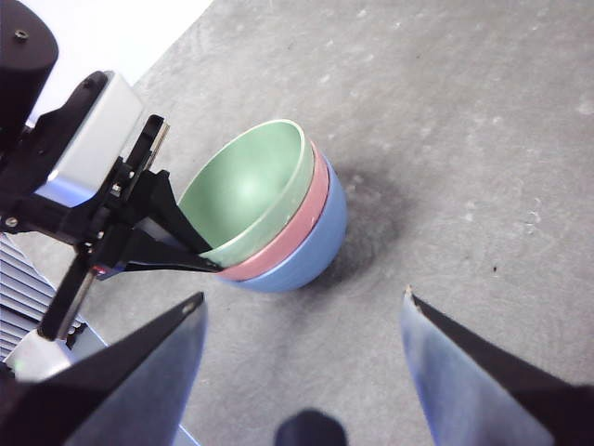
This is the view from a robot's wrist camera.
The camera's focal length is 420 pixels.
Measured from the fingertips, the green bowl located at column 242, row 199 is 283 mm away.
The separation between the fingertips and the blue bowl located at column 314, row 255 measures 181 mm.
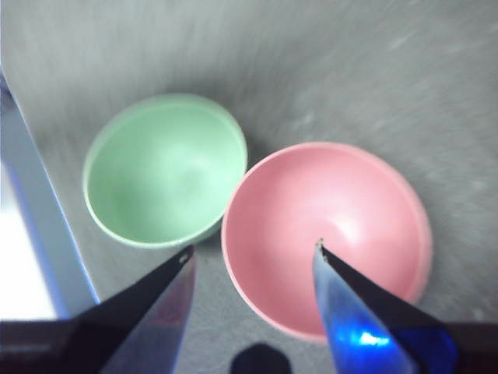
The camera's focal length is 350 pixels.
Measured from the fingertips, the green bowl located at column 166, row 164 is 265 mm away.
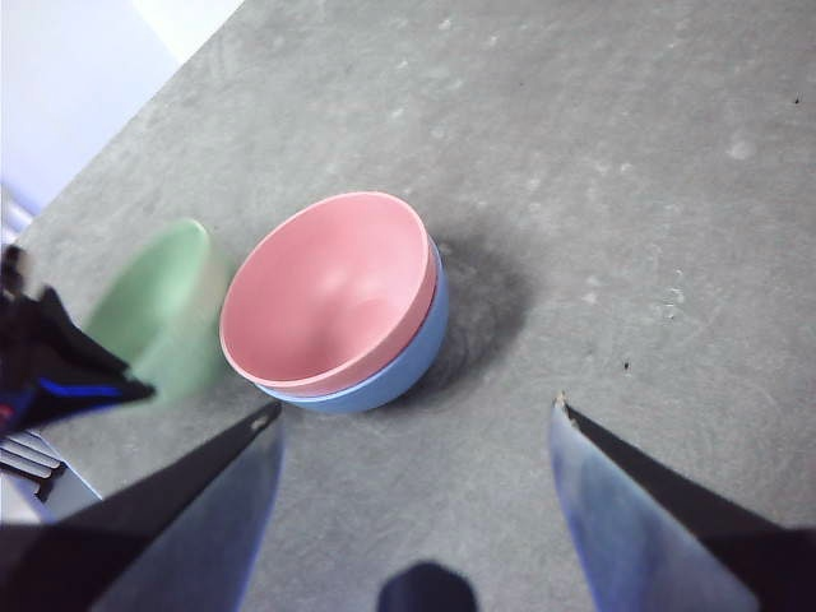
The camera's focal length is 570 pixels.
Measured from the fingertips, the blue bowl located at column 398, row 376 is 187 mm away.
